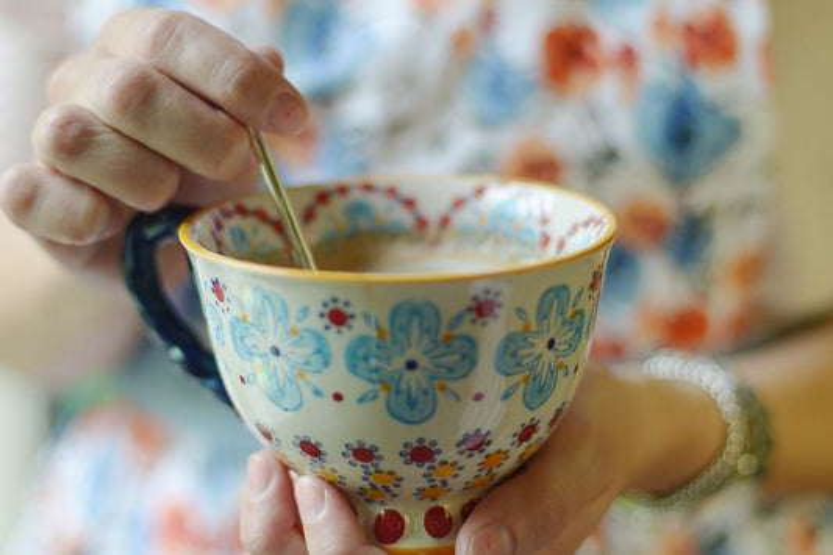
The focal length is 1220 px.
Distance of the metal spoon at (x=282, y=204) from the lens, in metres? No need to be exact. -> 0.31 m
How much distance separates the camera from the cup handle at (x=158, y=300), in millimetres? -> 322 mm
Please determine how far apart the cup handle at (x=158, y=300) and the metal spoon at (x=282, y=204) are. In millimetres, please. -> 43 mm
